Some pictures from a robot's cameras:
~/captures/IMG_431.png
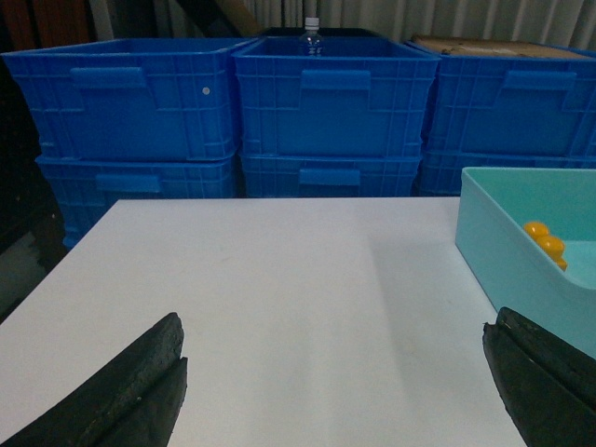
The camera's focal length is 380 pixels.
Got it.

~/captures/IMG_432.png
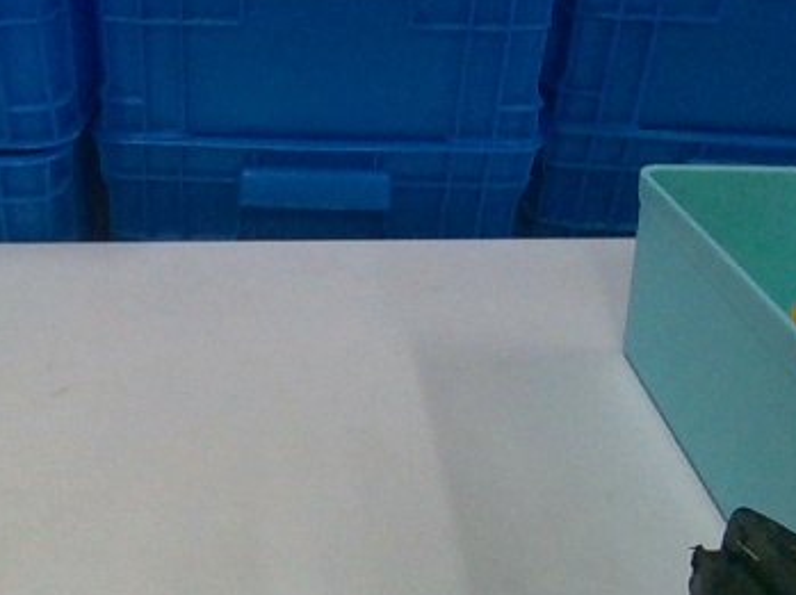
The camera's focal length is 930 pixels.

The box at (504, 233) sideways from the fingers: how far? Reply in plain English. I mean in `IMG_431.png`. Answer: It comes to 18.2 cm to the right.
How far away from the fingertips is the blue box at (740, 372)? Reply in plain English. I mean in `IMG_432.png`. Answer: That's about 32.5 cm.
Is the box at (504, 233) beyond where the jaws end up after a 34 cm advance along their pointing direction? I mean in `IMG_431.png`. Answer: no
